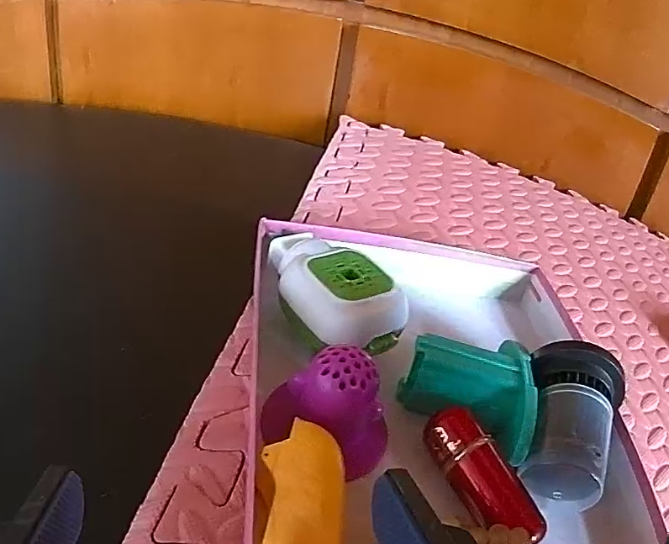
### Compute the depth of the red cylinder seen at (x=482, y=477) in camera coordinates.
approximately 194 millimetres

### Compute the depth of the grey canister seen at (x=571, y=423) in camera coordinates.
approximately 203 millimetres

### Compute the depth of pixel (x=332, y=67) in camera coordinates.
approximately 553 millimetres

